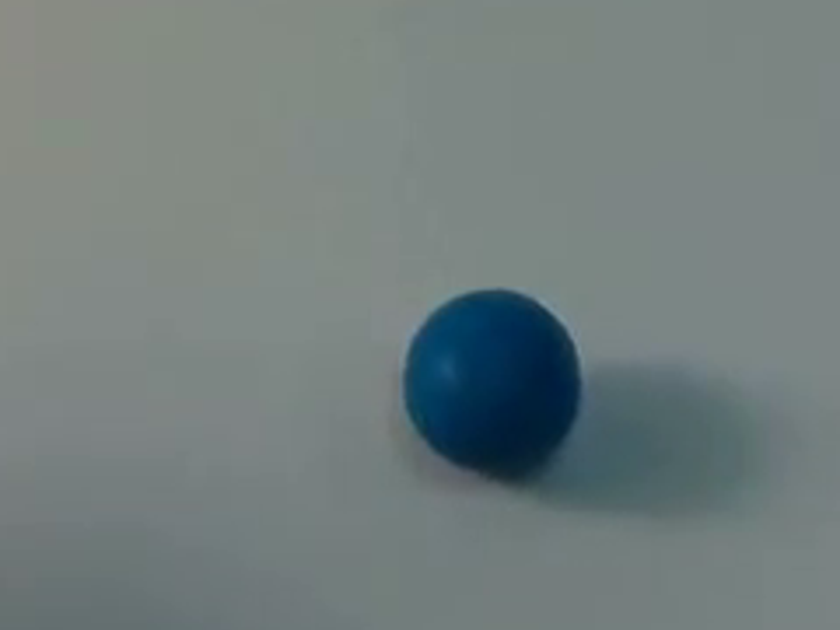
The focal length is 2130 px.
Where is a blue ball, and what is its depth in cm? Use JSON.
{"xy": [491, 383], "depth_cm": 49.0}
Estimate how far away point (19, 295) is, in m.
0.561
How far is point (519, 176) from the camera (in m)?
0.580
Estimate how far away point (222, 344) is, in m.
0.549
